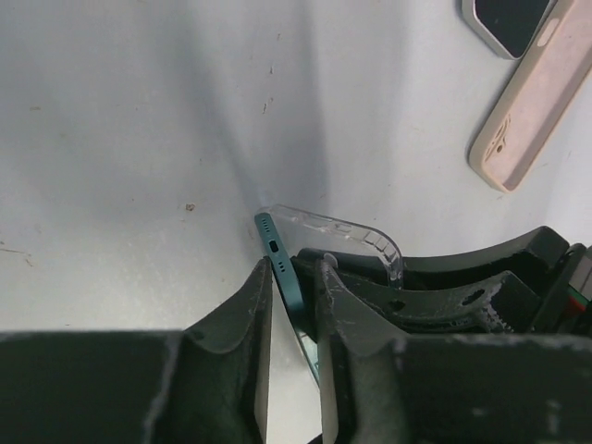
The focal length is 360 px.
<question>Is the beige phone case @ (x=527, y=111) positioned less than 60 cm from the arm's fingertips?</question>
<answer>yes</answer>
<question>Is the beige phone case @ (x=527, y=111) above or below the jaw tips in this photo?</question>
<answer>above</answer>
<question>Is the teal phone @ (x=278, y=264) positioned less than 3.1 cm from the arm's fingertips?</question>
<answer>yes</answer>
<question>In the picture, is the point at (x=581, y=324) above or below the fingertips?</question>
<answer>below</answer>
